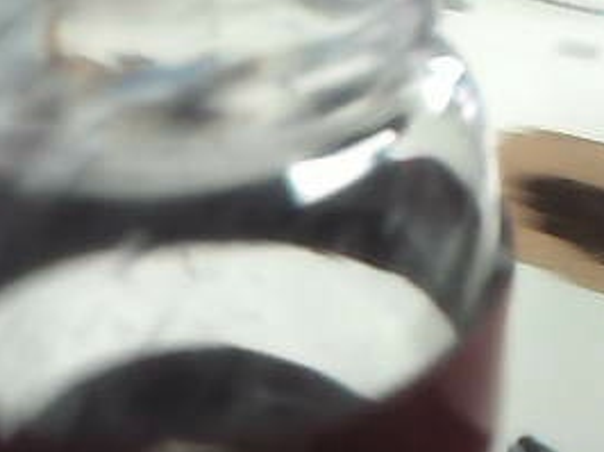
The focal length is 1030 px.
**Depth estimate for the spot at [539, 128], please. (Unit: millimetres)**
349 mm

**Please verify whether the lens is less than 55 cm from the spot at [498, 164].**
yes

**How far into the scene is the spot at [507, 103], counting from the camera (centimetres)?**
37.2 cm

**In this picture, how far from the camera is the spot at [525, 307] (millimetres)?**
265 mm

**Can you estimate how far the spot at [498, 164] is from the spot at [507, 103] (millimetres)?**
54 mm

